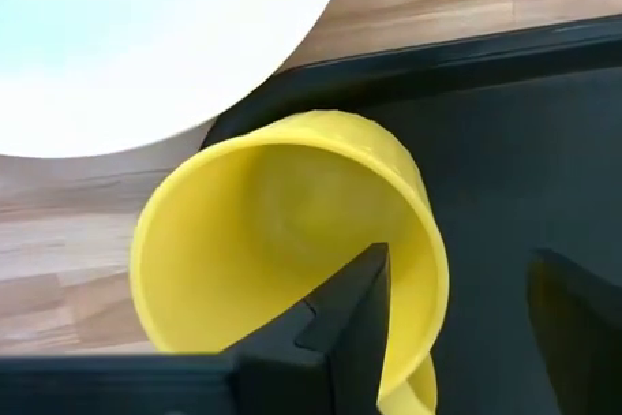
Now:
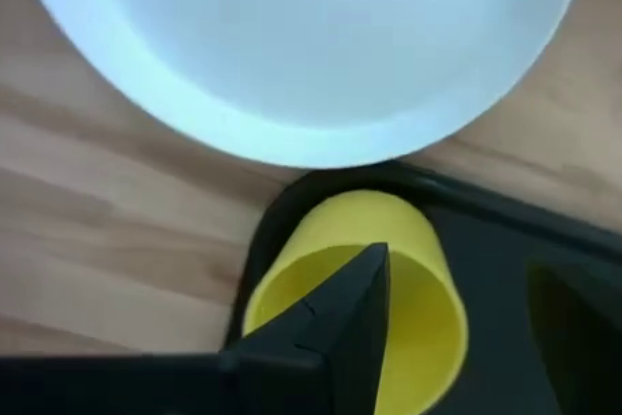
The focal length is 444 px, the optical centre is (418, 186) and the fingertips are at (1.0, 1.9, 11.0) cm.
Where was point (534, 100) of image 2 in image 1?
out of view
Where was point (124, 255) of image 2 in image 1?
[103, 320]
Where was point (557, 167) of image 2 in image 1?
out of view
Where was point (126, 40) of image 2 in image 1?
out of view
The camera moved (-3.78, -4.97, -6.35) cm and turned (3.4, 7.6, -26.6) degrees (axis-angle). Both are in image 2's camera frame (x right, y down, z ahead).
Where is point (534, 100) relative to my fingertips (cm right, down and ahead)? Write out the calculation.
Match in image 1: out of view, so can't triangulate
Depth ≈ 27.0 cm
Right of the camera = (x - centre x) * depth / focal length = (534 - 418) * 27.0 / 444 = 7.1 cm
Down from the camera = (y - centre y) * depth / focal length = (100 - 186) * 27.0 / 444 = -5.2 cm
From the fingertips = (right, down, depth) - fingertips = (7.1, -5.2, 27.0) - (1.0, 1.9, 11.0) = (6.1, -7.1, 16.0) cm
Between the fingers? no
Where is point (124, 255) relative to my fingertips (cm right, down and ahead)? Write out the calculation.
Match in image 1: (103, 320)
Lens distortion: small
Corrected for the turn = (103, 320) rotated by (-3.4, -7.6, 26.6) degrees = (-36, 174)
Disparity in x = -36 - 124 = -160 px
Pixels from centre = -36 - 418 = -454 px
Depth = (focal length * move right - pixels from centre * move ahead) / disparity = (444 * (-3.78) - (-454) * (-6.35)) / (-160) = (-1678.32 - 2882.9) / (-160) = -4561.22 / (-160) = 28.5 cm
Right of the camera ≈ -19.1 cm
Down from the camera ≈ 4.5 cm
From the fingertips = (right, down, depth) - fingertips = (-19.1, 4.5, 28.5) - (1.0, 1.9, 11.0) = (-20.1, 2.6, 17.5) cm
Between the fingers? no
